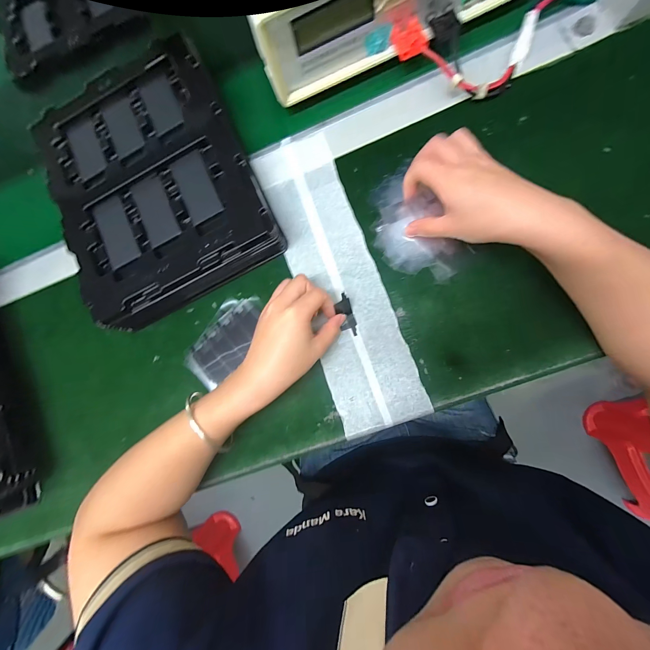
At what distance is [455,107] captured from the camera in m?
0.302

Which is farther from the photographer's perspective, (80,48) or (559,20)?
(80,48)

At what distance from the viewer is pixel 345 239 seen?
31.2 centimetres

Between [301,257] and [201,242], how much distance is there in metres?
0.105

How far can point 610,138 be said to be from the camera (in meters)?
0.275

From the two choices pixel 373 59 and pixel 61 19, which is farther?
pixel 61 19

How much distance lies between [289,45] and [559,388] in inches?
42.39

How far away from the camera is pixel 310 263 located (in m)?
0.315

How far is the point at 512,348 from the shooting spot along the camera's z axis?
0.275m

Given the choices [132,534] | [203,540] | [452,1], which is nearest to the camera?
[132,534]

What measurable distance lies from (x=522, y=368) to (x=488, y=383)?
3.5cm

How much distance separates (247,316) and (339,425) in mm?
159

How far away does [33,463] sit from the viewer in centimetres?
32.4

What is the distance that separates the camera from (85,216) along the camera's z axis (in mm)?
310

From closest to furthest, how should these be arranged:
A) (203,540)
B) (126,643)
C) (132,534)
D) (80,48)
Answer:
(126,643) < (132,534) < (80,48) < (203,540)

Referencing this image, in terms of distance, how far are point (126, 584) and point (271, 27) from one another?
18.25 inches

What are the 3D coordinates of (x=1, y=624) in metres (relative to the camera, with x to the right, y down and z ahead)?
(-0.781, 0.724, 0.671)

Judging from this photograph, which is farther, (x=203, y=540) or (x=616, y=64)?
(x=203, y=540)

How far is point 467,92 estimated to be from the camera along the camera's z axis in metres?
0.293

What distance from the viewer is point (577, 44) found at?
28.7 cm

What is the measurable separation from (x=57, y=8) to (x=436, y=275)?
0.643 metres

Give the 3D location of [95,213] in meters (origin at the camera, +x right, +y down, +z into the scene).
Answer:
(-0.255, -0.124, 0.309)

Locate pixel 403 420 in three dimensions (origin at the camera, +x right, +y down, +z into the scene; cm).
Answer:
(7.9, 9.7, 28.2)
